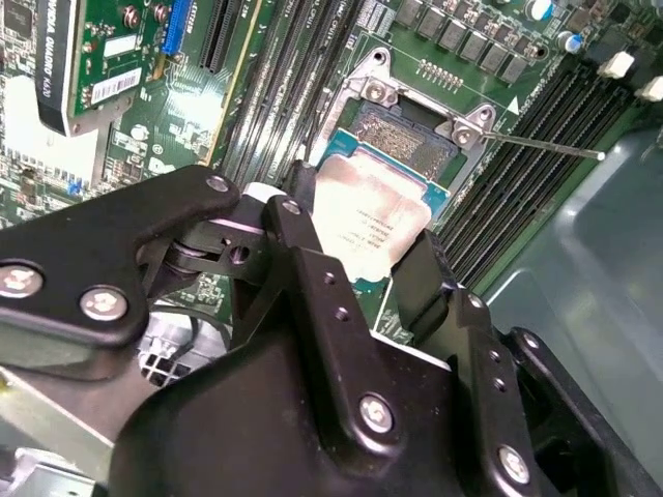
Q1. Depth to the surface at (595, 113), please. A rough figure will do.
A1. I'd say 7 inches.

Q2. Depth estimate for the surface at (256, 331), please. A rough figure will do.
A2. It's roughly 4 inches from the lens.

Q3. Range to the surface at (306, 369)? A rough figure will do.
A3. Looks like 3 inches.

Q4. What distance is the surface at (248, 239) from the camera at? A rough figure will do.
A4. 4 inches from the camera.

Q5. Is it the surface at (485, 237) or the surface at (373, 216) that's closer to the camera?
A5. The surface at (373, 216), it seems.

